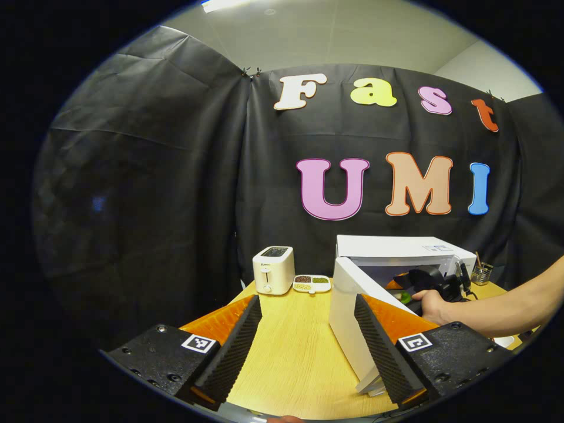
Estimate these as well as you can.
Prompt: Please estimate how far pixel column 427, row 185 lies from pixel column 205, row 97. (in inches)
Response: 42.0 inches

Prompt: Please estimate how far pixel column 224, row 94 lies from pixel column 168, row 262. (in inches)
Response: 34.4 inches

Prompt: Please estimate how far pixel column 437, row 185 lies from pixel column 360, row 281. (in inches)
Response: 26.3 inches

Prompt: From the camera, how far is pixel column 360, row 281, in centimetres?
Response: 26.4 centimetres

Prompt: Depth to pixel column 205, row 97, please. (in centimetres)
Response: 65.3 centimetres

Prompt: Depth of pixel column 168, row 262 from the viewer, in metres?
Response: 0.531 metres

